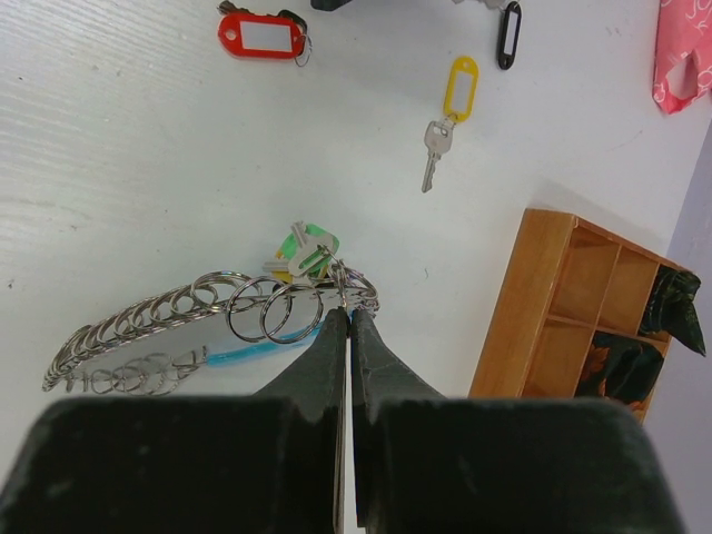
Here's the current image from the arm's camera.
Operator: What's the length of the vector from the point at column 239, row 256 to the point at column 87, row 357?
A) 30.0 centimeters
B) 17.3 centimeters
C) 5.7 centimeters
D) 9.9 centimeters
Robot: D
Operator: What's the length of the vector from the point at column 47, row 169 to the point at column 555, row 134?
A) 39.0 centimeters
B) 21.9 centimeters
Robot: A
Operator: What's the length of the vector from the point at column 48, row 164 to the point at column 148, row 320?
A) 4.4 centimeters
B) 20.7 centimeters
C) 9.5 centimeters
Robot: C
Operator: Give me the range from the camera to the point at column 87, row 357.
A) 23.4 centimeters
B) 13.4 centimeters
Robot: A
Operator: Is the point at column 555, row 134 farther from the camera than the point at column 48, row 164?
A) Yes
B) No
Robot: A
Operator: At what distance from the camera does the point at column 530, row 175 appear?
A) 13.2 centimeters
B) 22.7 centimeters
C) 39.0 centimeters
D) 67.1 centimeters
Robot: C
Operator: What distance separates the point at column 47, row 169 from the camera?
A) 21.1 centimeters
B) 10.4 centimeters
Robot: A
